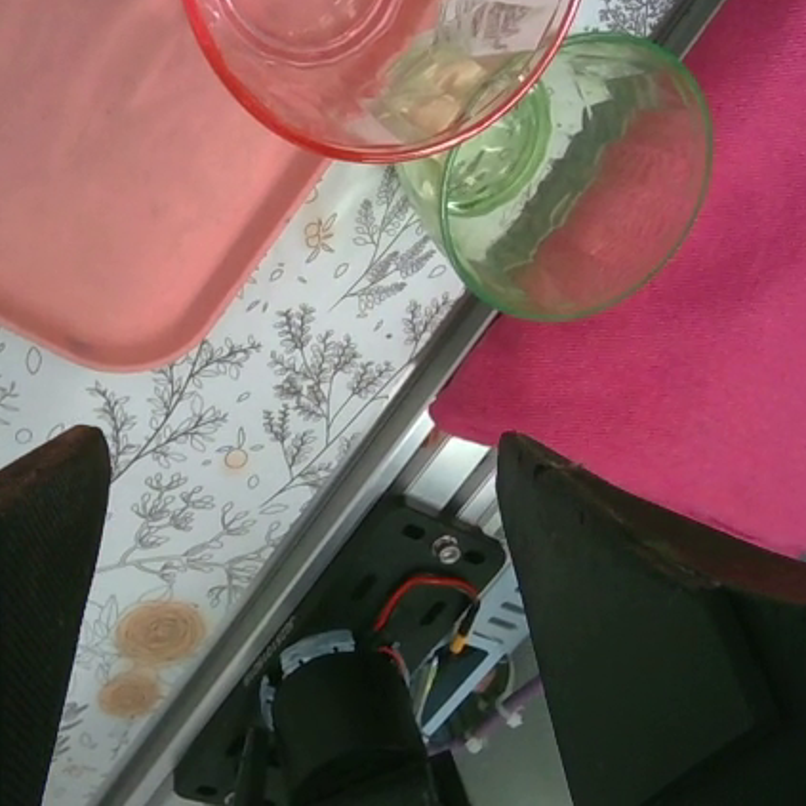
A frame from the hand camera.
Which side edge of the image is the magenta cloth near 740,395 not close to, right or left?
left

Which side edge, right or left, would the magenta cloth near 740,395 leave the frame through if it took the longest horizontal path out?
left

